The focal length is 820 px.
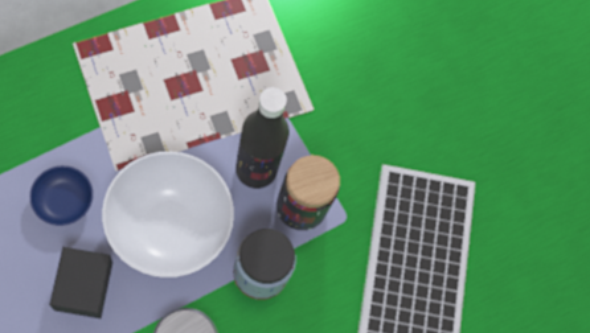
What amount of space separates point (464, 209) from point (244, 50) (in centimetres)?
38.8

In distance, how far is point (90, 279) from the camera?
1.020m

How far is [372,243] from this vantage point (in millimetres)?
1122

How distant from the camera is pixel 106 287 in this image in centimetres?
104.9

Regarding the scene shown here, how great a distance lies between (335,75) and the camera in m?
1.217

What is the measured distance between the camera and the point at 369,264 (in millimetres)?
1111

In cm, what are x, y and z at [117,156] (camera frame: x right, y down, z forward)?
(-24.8, -1.4, 113.0)

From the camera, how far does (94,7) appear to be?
1.930m

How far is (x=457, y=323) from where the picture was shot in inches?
43.23

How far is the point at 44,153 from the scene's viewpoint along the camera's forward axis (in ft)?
3.675

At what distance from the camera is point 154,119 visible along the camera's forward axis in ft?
3.791

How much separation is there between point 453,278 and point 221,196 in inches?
12.92

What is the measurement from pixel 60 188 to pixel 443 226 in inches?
20.77

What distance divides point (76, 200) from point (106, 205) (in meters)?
0.076

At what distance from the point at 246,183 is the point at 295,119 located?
0.415ft

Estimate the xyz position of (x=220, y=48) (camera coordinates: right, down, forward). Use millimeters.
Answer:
(-110, -174, 1207)

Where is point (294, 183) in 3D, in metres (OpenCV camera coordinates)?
(-0.001, 0.021, 1.024)
